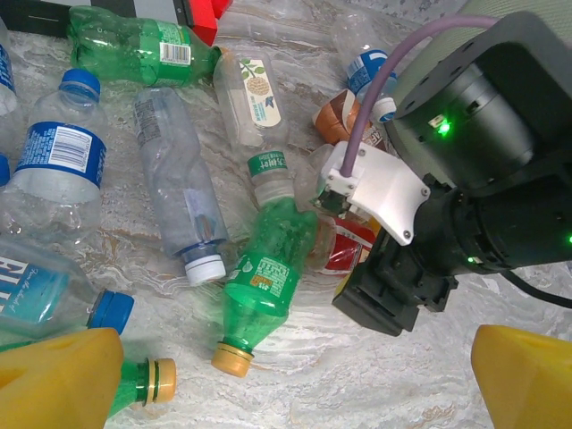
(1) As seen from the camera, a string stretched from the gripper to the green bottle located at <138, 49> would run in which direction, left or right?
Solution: left
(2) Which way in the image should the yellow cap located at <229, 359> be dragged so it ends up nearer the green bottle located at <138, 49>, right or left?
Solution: left
